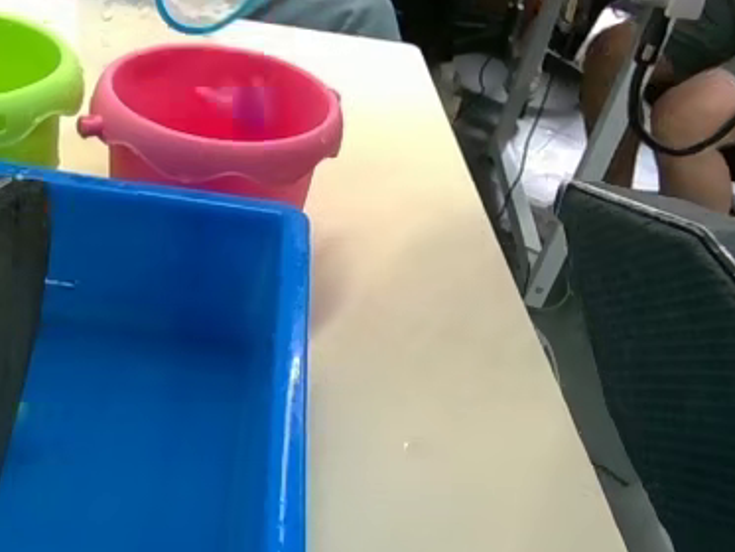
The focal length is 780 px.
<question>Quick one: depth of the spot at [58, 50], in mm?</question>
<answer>343 mm</answer>
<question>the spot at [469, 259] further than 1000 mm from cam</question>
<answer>no</answer>
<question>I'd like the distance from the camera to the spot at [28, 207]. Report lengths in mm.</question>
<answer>85 mm</answer>
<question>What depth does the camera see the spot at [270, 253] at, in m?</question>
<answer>0.298 m</answer>
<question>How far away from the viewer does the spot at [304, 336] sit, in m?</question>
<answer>0.244 m</answer>
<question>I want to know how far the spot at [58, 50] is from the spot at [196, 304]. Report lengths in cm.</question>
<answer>14.2 cm</answer>
